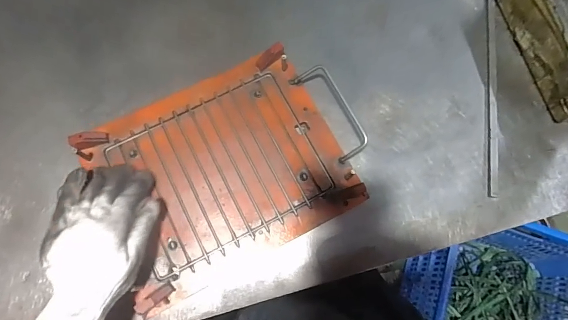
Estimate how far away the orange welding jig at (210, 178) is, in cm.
45.0
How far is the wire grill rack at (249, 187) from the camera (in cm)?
45.6
